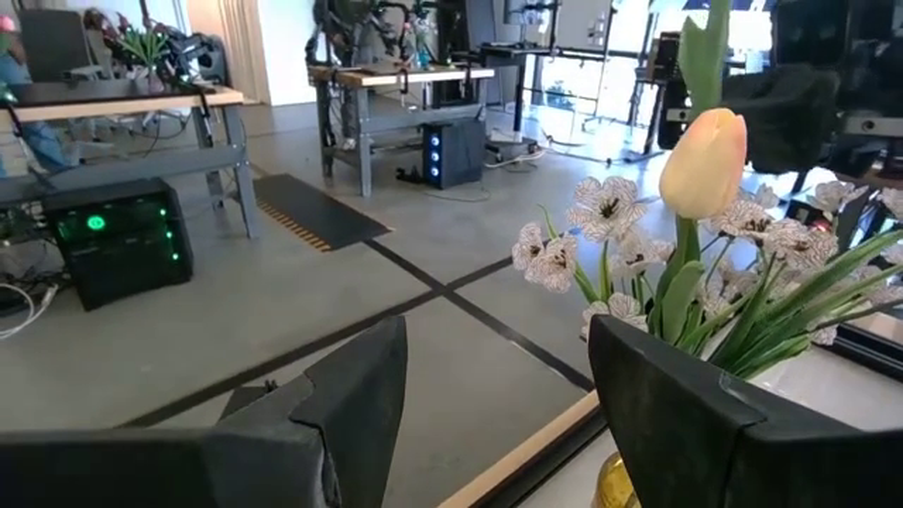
gripper-closest of the cream tulip and the yellow vase ... the cream tulip
